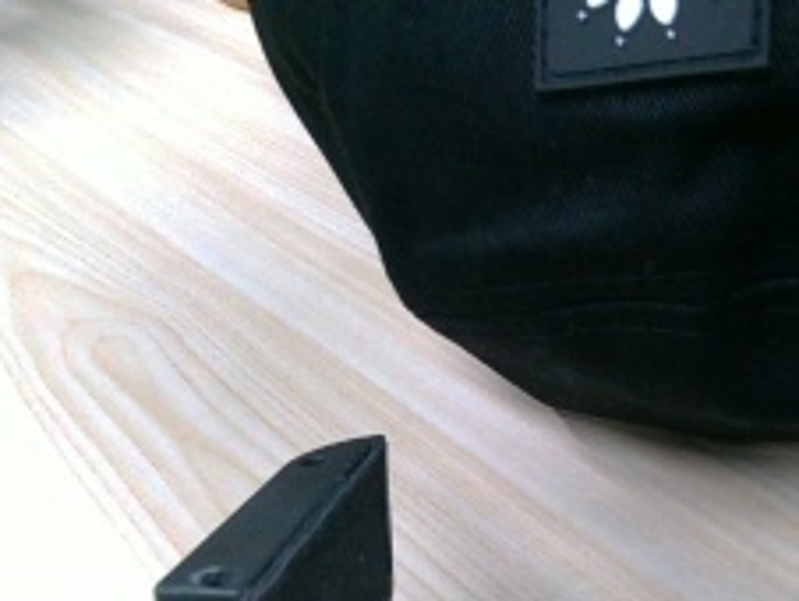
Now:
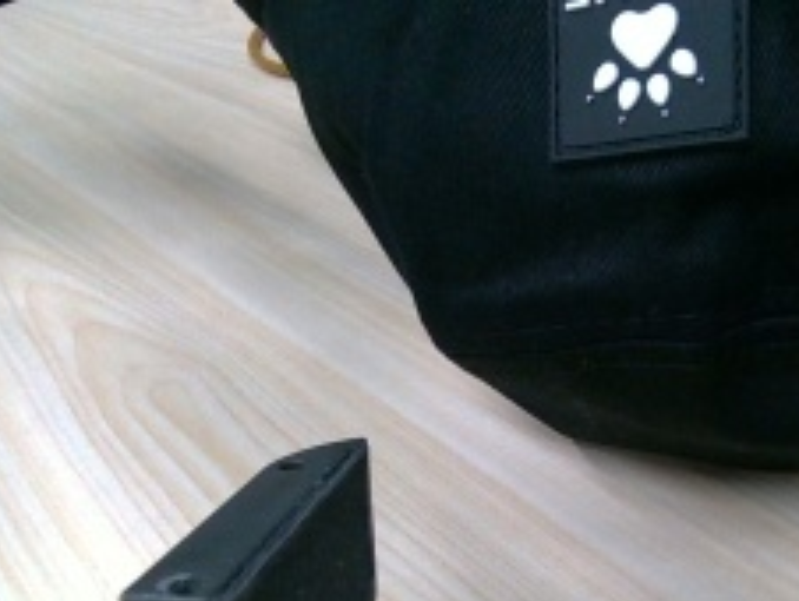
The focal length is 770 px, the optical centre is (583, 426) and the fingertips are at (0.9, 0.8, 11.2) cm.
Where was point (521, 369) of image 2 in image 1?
[499, 331]
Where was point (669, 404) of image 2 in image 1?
[664, 374]
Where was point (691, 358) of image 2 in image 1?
[691, 323]
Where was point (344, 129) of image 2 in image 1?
[299, 51]
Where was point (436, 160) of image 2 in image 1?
[400, 87]
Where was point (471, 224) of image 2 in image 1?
[442, 164]
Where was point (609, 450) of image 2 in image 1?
[595, 422]
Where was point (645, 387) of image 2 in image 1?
[637, 354]
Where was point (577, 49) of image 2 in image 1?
out of view
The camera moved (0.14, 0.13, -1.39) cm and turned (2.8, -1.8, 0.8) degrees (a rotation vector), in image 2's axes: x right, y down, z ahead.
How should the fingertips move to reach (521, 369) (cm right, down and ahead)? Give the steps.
In image 1: (499, 331)
Lens distortion: small
Corrected for the turn = (499, 331) rotated by (-2.8, 1.8, -0.8) degrees = (523, 370)
Parallax in x = 523 - 521 = 2 px, too small to triangulate
Depth by eye ~ 14.2 cm
Right of the camera = (x - centre x) * depth / focal length = (521 - 583) * 14.2 / 770 = -1.1 cm
Down from the camera = (y - centre y) * depth / focal length = (369 - 426) * 14.2 / 770 = -1.1 cm
From the fingertips = (right, down, depth) - fingertips = (-1.1, -1.1, 14.2) - (0.9, 0.8, 11.2) = (-2.0, -1.9, 3.0) cm
If I closed now, would that point be between the fingertips? no
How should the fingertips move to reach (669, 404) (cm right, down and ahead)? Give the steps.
In image 1: (664, 374)
Lens distortion: small
Corrected for the turn = (664, 374) rotated by (-2.8, 1.8, -0.8) degrees = (688, 410)
Parallax in x = 688 - 669 = 19 px
Pixels from centre = 688 - 583 = 105 px
Depth = (focal length * move right - pixels from centre * move ahead) / parallax = (770 * 0.14 - 105 * (-1.39)) / 19 = (107.8 - (-145.95)) / 19 = 253.75 / 19 = 13.4 cm
Right of the camera = (x - centre x) * depth / focal length = (669 - 583) * 13.4 / 770 = 1.5 cm
Down from the camera = (y - centre y) * depth / focal length = (404 - 426) * 13.4 / 770 = -0.4 cm
From the fingertips = (right, down, depth) - fingertips = (1.5, -0.4, 13.4) - (0.9, 0.8, 11.2) = (0.6, -1.2, 2.2) cm
If I closed now, would that point be between the fingertips? no
